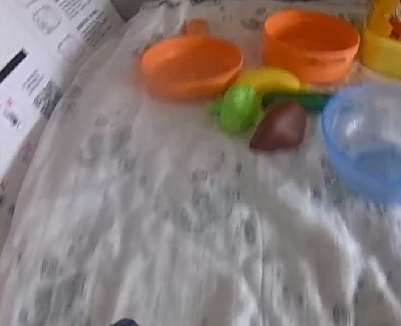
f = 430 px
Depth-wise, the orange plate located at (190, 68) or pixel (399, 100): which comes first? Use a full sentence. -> Of pixel (399, 100) and the orange plate located at (190, 68), the one nearer the lens is pixel (399, 100).
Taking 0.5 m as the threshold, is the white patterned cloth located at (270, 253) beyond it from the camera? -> No.
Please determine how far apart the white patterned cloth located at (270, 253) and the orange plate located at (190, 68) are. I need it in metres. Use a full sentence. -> The real-world distance between the white patterned cloth located at (270, 253) and the orange plate located at (190, 68) is approximately 0.209 m.
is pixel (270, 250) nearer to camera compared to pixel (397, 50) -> Yes.
